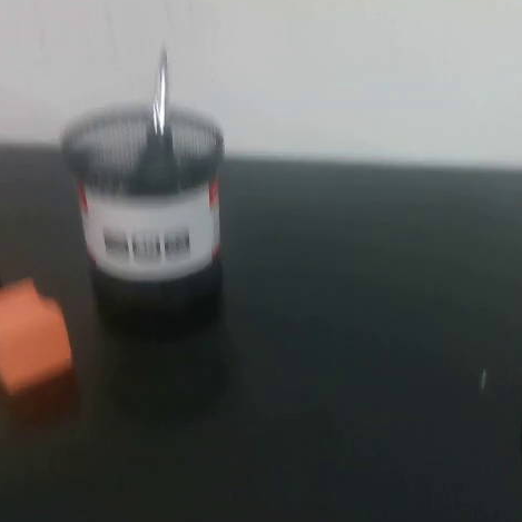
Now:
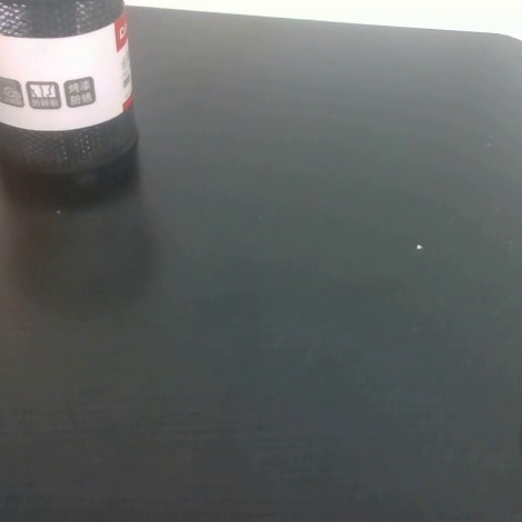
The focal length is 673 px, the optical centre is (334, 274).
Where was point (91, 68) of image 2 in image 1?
[188, 225]
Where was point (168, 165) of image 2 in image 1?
[250, 304]
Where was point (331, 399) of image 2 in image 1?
out of view
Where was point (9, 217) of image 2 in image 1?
[111, 357]
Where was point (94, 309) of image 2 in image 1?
[184, 448]
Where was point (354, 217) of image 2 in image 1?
[421, 354]
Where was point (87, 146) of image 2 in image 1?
[180, 289]
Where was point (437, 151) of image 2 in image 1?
[499, 287]
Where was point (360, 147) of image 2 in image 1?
[425, 283]
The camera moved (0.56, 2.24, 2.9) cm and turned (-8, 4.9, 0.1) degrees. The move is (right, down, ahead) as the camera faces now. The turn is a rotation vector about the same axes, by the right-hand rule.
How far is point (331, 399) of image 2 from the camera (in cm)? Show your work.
In image 1: out of view, so can't triangulate
Depth ≈ 27.8 cm
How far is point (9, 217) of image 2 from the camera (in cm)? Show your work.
In image 1: (111, 357)
Lens distortion: small
Corrected for the turn = (111, 357) rotated by (8, -4.9, -0.1) degrees = (47, 264)
Shift in y = 264 − 217 = 47 px
Pixels from centre = 264 − 274 = -10 px
Depth = (focal length × move down − pixels from centre × move ahead) / shift = (673 × 2.24 − (-10) × 2.9) / 47 = (1507.52 − (-29)) / 47 = 1536.52 / 47 = 32.7 cm
